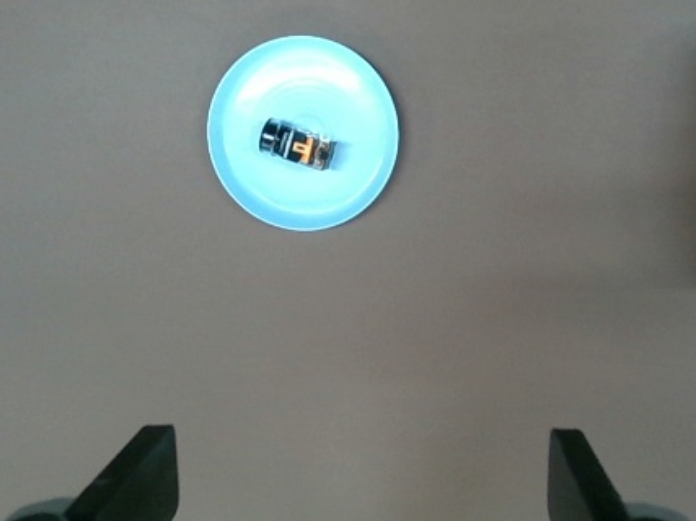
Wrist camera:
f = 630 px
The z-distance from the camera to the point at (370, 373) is 67 cm.
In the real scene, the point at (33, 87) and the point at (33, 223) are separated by 14 cm, point to point.
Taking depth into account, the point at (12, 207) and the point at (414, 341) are 44 cm apart.
